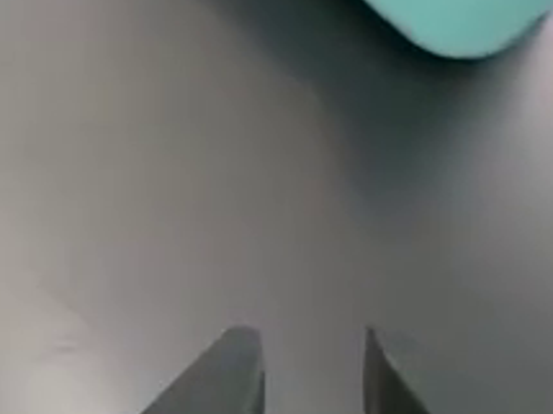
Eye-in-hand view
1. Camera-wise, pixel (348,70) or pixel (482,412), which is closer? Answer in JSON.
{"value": "pixel (482,412)"}
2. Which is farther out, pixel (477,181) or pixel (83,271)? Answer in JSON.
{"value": "pixel (477,181)"}
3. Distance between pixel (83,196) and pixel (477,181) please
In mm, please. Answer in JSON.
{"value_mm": 149}
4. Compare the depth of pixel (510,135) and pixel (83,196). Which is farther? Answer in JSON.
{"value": "pixel (510,135)"}
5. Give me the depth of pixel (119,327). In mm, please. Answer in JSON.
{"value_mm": 244}
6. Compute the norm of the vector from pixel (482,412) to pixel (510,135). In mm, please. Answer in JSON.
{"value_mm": 272}
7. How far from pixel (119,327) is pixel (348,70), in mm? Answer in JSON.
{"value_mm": 144}
